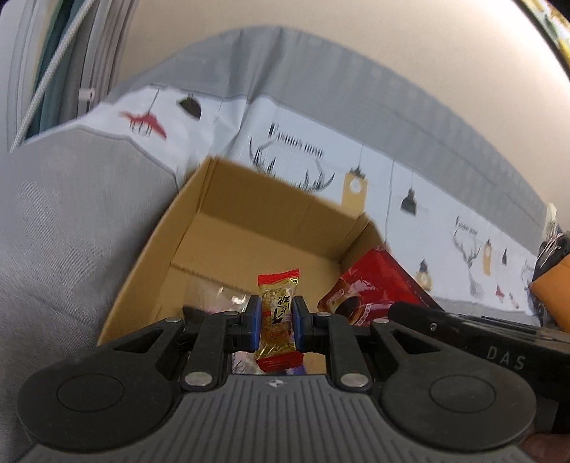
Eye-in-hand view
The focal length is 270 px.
From where this photo was taken, how far away is the spot at (x=255, y=211)? That's 41.8 cm.
Does the gap between the lens and the red packet located at (x=371, y=285) exceed 42 cm? (Y/N) N
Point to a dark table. The camera can't see the dark table from here.
